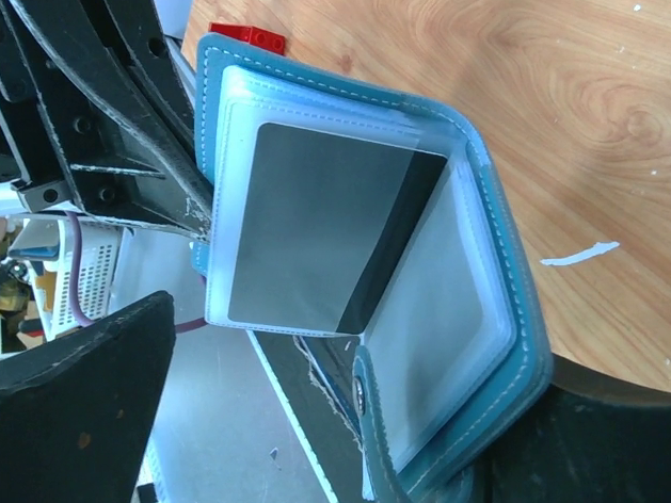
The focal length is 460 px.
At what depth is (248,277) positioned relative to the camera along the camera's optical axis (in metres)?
0.112

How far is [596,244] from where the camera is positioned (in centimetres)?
19.6

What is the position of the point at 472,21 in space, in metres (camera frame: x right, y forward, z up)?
(0.073, 0.245, 0.123)

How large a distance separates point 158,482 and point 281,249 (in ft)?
2.202

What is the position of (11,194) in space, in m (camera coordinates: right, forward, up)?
(-0.269, 0.367, 0.047)

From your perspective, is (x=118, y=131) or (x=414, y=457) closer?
(x=414, y=457)

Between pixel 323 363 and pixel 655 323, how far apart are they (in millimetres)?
217

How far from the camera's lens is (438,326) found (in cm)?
9.3

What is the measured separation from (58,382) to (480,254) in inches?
3.13

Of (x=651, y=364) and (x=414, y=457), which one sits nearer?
(x=414, y=457)

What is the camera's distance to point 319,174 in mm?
93

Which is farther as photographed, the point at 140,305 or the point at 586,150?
the point at 586,150

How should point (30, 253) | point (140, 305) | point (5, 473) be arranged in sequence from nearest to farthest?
point (5, 473), point (140, 305), point (30, 253)

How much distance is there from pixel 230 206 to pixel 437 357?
2.12 inches

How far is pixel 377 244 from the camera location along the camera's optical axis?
0.106m

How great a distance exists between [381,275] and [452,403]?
0.037m

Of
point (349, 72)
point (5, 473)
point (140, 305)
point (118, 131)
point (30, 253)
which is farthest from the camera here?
point (30, 253)

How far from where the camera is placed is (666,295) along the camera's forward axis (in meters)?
0.177

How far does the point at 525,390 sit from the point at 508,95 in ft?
0.635

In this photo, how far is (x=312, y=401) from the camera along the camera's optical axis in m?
0.351

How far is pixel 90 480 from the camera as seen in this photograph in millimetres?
93

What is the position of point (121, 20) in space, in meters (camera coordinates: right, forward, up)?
(-0.077, 0.161, 0.083)

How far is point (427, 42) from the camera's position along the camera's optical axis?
269mm
